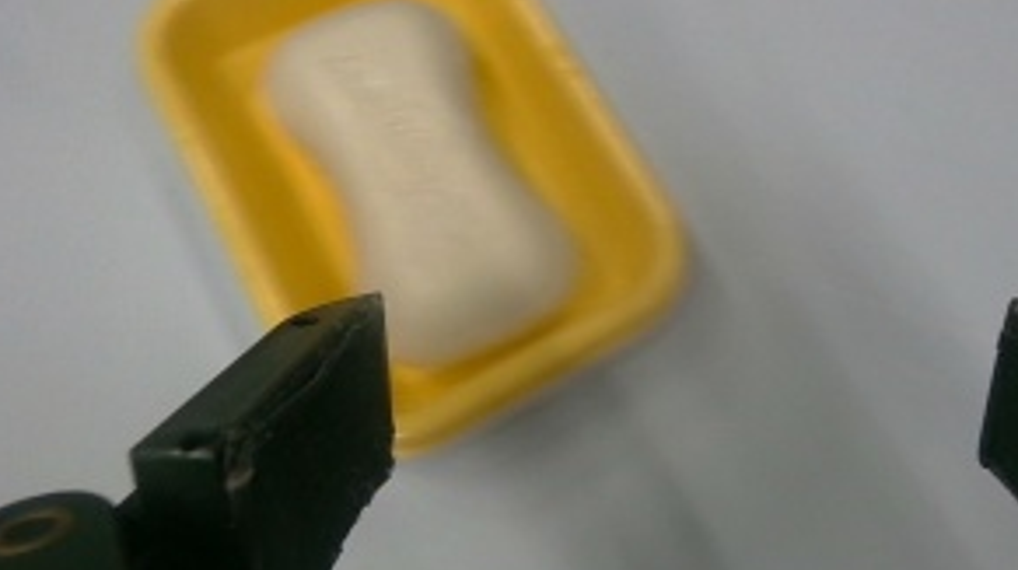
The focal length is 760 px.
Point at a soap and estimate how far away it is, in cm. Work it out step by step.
Pixel: (467, 253)
Edges: (341, 10), (502, 341)
Apparent size = sqrt((502 - 341)**2 + (341 - 10)**2) = 368 px
Real size ~ 8.8 cm
Distance = focal length * real size / apparent size = 760 * 8.8 / 368 = 18.2 cm
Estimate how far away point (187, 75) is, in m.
0.185
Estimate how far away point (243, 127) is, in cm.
19.3
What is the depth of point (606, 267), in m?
0.196
